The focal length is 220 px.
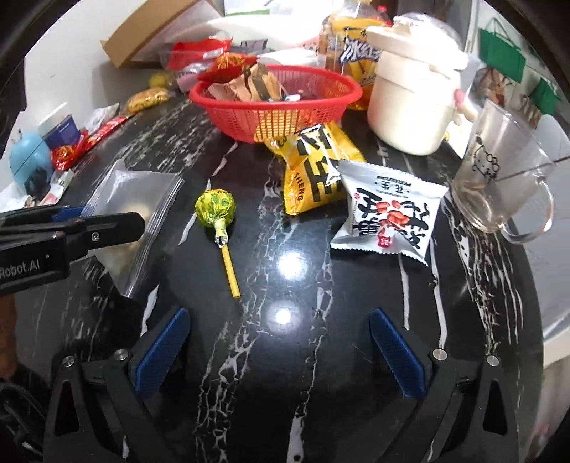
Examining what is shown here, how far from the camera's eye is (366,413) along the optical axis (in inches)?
3.25

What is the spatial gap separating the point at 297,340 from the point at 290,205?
8.3 centimetres

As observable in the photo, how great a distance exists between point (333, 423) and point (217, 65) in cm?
30.8

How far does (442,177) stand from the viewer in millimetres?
187

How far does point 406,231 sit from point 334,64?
239 mm

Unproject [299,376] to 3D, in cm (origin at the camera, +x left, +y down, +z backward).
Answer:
(-0.9, 6.7, -9.6)

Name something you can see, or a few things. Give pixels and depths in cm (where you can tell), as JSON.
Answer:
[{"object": "cardboard box", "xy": [142, 38]}, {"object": "clear glass mug", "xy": [499, 185]}, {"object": "silver peanut packet", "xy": [388, 210], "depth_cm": 11.8}, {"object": "table", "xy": [285, 356], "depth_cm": 10.2}, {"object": "yellow packet", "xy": [314, 171], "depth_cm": 14.1}, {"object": "green-wrapped lollipop", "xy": [215, 210], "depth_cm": 12.8}]

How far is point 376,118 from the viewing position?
0.194 meters

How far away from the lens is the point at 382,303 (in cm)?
11.7

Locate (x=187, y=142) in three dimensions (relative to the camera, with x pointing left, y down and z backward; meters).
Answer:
(0.104, -0.113, -0.212)

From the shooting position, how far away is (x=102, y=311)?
10.9 cm

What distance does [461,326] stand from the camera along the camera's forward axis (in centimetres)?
10.3

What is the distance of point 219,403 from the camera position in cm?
8.7

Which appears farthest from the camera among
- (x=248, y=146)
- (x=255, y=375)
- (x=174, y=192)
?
(x=248, y=146)

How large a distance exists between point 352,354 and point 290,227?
89mm

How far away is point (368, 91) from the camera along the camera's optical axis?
0.231 meters

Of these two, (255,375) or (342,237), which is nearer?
(255,375)

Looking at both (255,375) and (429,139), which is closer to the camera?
(255,375)
